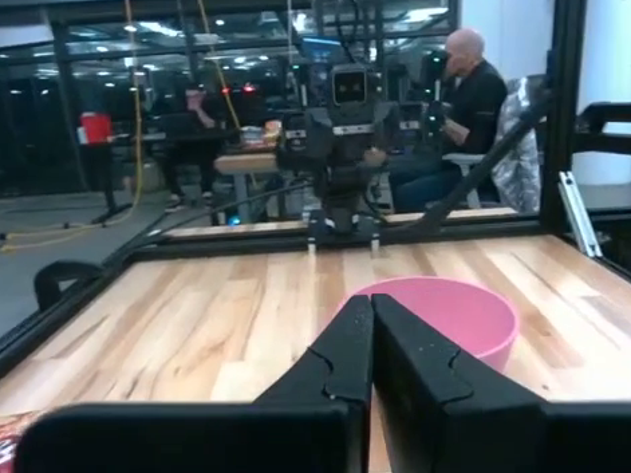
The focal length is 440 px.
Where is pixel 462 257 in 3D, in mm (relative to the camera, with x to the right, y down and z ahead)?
(231, 34, 668)

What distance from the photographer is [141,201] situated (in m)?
4.875

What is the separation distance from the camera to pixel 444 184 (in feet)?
7.573

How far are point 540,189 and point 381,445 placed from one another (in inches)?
23.05

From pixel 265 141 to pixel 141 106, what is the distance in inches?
110.74

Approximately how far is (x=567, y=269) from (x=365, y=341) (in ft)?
2.030

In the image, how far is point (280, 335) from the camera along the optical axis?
0.495 metres

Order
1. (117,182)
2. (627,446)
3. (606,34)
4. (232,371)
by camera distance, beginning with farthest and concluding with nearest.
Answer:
1. (117,182)
2. (606,34)
3. (232,371)
4. (627,446)

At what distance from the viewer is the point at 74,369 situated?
0.466 meters

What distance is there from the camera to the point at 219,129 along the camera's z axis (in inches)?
169.50

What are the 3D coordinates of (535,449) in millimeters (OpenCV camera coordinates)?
(19, 18, 36)

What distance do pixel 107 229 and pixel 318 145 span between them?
410.4 cm

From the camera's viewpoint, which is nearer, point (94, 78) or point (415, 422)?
point (415, 422)

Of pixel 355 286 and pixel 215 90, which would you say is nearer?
pixel 355 286

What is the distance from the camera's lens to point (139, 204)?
192.49 inches

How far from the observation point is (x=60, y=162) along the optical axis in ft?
15.614

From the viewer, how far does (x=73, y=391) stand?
1.402ft

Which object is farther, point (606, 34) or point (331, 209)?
point (606, 34)

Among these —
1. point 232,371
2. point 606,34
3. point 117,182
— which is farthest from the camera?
point 117,182

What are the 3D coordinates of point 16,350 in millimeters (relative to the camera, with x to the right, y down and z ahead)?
(-332, 127, 492)

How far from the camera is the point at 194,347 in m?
0.486

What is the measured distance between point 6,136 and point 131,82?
58.49 inches

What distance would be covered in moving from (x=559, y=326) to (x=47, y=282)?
0.694 metres
